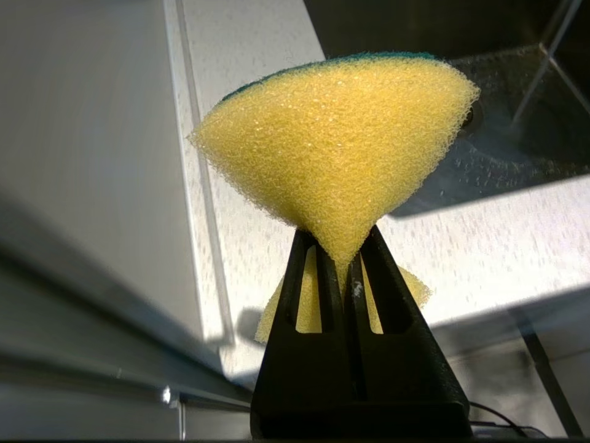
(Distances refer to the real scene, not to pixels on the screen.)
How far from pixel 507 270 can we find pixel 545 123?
47.1 centimetres

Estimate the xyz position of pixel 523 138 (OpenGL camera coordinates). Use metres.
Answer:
(0.393, 0.143, -0.669)

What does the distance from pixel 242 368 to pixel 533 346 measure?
996mm

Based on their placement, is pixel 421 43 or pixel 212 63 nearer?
pixel 212 63

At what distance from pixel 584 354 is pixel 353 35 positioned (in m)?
0.803

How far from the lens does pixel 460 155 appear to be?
67.0 cm

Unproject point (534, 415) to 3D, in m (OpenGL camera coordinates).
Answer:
(0.600, -0.483, -0.964)

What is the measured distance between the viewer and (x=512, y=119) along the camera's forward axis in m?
0.689

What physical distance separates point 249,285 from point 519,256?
23.7 centimetres

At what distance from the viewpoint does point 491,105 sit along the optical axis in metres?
0.709

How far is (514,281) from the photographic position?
332 millimetres

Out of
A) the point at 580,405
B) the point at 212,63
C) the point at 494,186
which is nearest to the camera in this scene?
the point at 212,63

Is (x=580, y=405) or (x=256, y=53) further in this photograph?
(x=580, y=405)

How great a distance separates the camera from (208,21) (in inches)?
20.53

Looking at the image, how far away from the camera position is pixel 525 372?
3.321 ft

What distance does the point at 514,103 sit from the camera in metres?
0.703

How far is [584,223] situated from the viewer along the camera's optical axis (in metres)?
0.354

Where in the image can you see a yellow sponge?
(338, 142)
